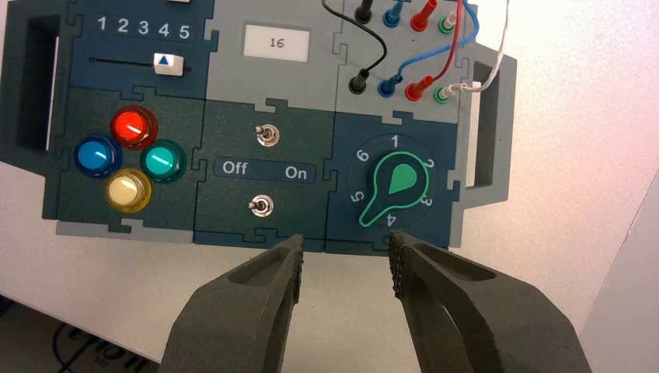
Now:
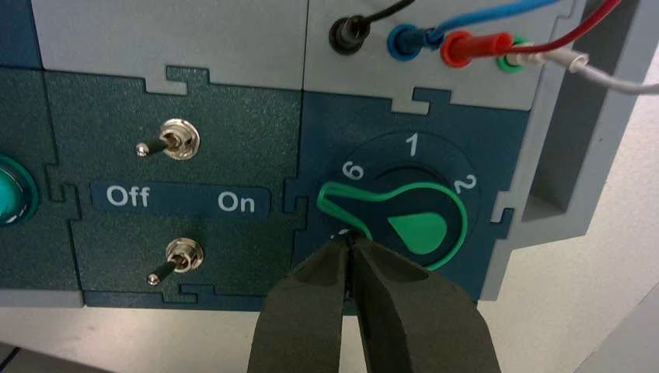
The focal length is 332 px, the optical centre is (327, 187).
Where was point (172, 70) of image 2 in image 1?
[269, 100]
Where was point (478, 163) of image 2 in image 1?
[433, 153]
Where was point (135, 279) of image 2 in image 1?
[229, 223]
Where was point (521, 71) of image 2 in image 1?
[447, 103]
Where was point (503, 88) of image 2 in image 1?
[440, 111]
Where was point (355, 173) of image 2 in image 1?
[364, 157]
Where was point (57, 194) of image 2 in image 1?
[195, 165]
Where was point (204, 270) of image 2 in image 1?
[272, 217]
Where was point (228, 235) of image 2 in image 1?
[289, 194]
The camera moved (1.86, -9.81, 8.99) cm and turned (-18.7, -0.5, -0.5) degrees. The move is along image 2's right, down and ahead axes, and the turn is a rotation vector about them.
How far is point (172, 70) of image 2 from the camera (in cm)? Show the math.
Match in image 1: (269, 100)
Lens distortion: small
Corrected for the turn = (269, 100) rotated by (18.7, 0.5, 0.5) degrees = (264, -32)
Disparity in y = -32 - 70 = -102 px
Pixels from centre = -32 - 187 = -219 px
Depth = (focal length · move down - pixels from centre · move ahead) / disparity = (332 · (-9.81) - (-219) · 8.99) / (-102) = (-3256.92 - (-1968.81)) / (-102) = -1288.11 / (-102) = 12.6 cm
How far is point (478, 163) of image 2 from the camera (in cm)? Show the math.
Match in image 1: (433, 153)
Lens distortion: small
Corrected for the turn = (433, 153) rotated by (18.7, 0.5, 0.5) degrees = (447, 36)
Disparity in y = 36 - 163 = -127 px
Pixels from centre = 36 - 187 = -151 px
Depth = (focal length · move down - pixels from centre · move ahead) / disparity = (332 · (-9.81) - (-151) · 8.99) / (-127) = (-3256.92 - (-1357.49)) / (-127) = -1899.43 / (-127) = 15.0 cm
